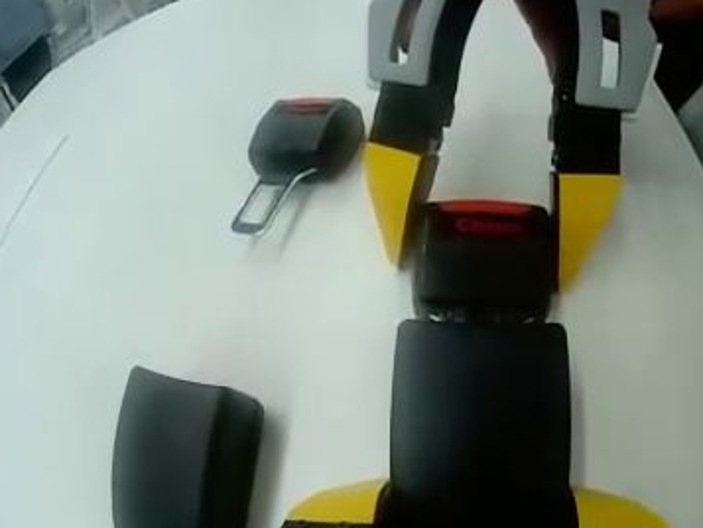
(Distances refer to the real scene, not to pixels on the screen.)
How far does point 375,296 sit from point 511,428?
82mm

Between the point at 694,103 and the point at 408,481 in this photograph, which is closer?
the point at 408,481

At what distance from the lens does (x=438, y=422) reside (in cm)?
10.0

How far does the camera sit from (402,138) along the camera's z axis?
5.53 inches

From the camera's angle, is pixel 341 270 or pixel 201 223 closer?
pixel 341 270

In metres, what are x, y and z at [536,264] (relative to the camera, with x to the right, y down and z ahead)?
(0.060, 0.000, 0.128)

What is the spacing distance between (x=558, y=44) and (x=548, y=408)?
126 millimetres

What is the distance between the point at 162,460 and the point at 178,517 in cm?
1.9

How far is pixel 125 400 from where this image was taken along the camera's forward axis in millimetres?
134

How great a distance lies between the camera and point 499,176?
0.186m

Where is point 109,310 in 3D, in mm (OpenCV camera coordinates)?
(-133, 21, 197)

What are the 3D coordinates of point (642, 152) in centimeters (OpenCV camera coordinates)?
(15.1, -6.4, 17.8)

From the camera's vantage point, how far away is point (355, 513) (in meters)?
0.087

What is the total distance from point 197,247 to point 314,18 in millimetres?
266

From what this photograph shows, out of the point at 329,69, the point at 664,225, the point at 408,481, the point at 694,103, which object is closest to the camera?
the point at 408,481

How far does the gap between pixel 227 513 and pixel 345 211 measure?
5.31 inches

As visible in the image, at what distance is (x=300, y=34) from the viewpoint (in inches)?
13.07

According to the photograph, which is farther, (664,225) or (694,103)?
(694,103)

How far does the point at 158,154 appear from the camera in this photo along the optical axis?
10.55 inches

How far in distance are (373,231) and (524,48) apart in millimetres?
194

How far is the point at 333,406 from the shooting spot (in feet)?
0.467

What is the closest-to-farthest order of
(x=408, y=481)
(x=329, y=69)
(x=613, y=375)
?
(x=408, y=481) → (x=613, y=375) → (x=329, y=69)

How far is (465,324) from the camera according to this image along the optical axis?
115mm
